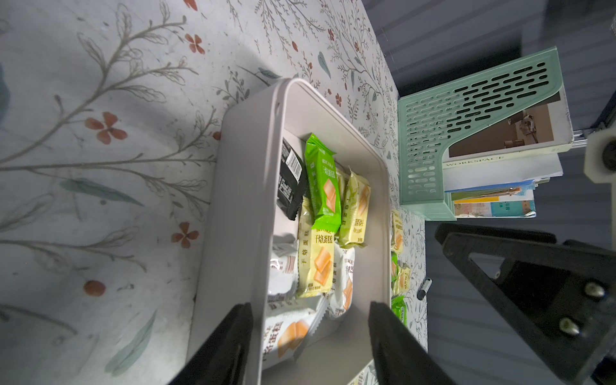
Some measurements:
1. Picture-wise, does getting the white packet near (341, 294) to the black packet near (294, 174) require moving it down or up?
Up
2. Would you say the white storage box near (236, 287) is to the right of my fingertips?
No
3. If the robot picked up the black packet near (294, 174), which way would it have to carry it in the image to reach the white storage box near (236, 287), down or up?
Down
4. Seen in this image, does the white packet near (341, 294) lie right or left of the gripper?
Right
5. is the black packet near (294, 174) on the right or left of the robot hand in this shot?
Left
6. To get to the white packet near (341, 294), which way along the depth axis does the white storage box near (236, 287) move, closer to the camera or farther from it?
Farther
